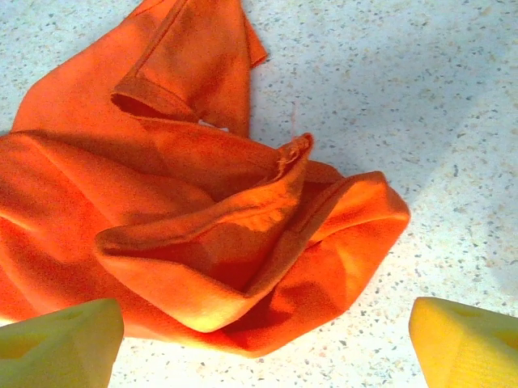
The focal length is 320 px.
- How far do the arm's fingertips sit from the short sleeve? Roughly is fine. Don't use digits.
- eighteen centimetres
